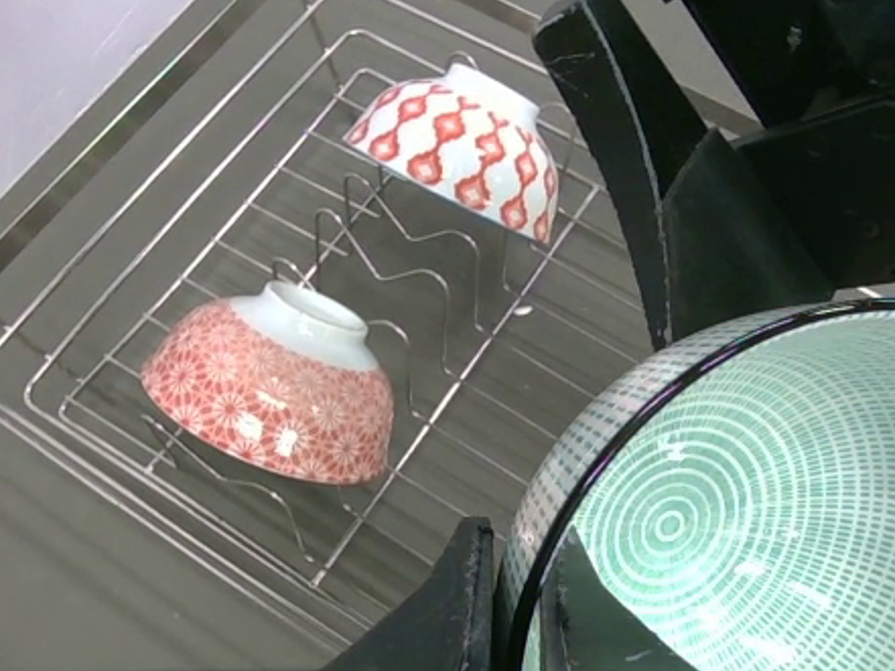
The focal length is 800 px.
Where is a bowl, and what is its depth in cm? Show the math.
Position in the image: (270, 376)
Endpoints: (176, 325), (390, 432)
Size in the image = sqrt((390 - 176)^2 + (432 - 325)^2) = 239 px
Physical size ≈ 10.1 cm
Distance = focal length * physical size / size in the image = 800 * 10.1 / 239 = 33.8 cm
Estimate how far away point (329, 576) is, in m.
0.414
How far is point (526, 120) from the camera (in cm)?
38.1
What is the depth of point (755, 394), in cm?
15.5
